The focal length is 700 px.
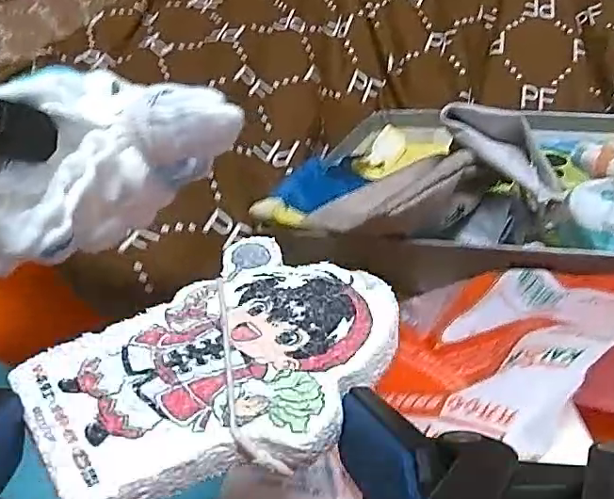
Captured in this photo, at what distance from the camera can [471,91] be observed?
28.19 inches

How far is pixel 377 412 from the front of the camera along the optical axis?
129mm

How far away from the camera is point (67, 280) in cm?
43.4

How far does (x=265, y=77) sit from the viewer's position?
0.706m

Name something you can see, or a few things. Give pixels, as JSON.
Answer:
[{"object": "orange-white plastic bag", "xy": [520, 375]}]

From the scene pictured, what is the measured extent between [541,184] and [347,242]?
0.132 m

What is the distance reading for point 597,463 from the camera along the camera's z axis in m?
0.090

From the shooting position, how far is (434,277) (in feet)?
1.361

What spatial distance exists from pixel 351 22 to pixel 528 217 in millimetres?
427

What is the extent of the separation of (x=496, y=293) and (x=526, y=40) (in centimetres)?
46.0

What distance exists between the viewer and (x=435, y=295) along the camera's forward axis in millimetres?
387

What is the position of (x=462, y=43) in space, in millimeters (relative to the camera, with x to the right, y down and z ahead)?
(177, -225, 744)

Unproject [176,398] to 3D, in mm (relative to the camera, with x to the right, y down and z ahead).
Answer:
(-27, 31, 143)

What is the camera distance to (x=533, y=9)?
2.423 feet
